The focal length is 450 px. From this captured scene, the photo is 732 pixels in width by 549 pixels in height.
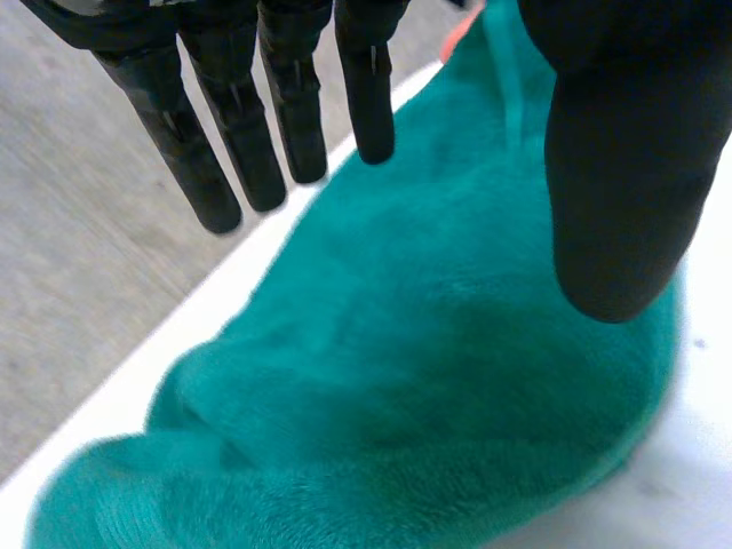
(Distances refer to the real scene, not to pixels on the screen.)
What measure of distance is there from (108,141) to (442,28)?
0.77 metres

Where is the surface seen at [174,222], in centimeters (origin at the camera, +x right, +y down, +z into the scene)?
(-29.9, -8.7, 69.5)

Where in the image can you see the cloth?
[435,390]

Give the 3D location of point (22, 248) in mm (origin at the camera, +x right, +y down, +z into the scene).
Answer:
(-453, -39, 585)

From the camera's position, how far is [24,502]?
0.47 metres

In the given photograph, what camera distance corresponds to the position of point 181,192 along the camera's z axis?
70.0 cm

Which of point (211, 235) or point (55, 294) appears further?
point (211, 235)

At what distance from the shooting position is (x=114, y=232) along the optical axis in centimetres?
64.7

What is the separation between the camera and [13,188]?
22.77 inches

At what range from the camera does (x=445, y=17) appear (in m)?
1.03

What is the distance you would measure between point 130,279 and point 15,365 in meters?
0.18

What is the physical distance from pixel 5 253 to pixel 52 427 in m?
0.24

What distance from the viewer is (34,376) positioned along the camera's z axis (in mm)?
595

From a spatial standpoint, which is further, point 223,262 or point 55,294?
point 223,262

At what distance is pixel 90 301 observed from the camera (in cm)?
63.1

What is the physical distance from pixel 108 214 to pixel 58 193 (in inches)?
2.50

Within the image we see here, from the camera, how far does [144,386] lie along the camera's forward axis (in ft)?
1.65
